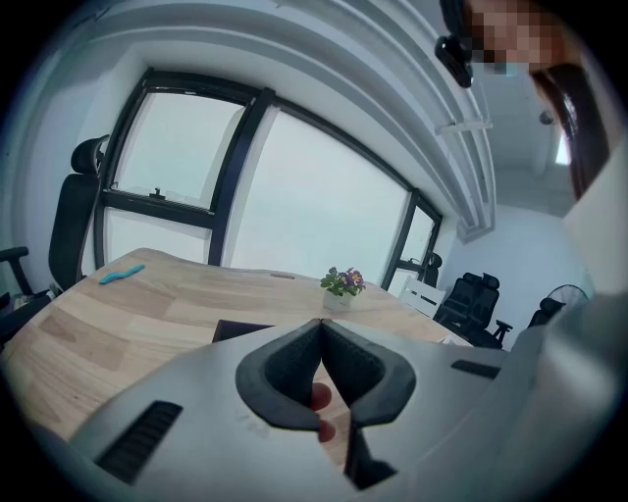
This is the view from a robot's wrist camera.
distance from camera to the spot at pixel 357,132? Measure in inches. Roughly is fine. The depth is 36 in.
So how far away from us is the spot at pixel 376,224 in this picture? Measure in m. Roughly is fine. About 1.37 m from the camera.
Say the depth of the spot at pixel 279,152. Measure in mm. Estimated at 863 mm.
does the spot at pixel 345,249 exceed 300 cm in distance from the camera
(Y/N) N
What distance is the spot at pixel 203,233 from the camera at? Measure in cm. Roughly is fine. It's roughly 77 cm from the lens.
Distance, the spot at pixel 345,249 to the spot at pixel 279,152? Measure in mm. approx 929 mm
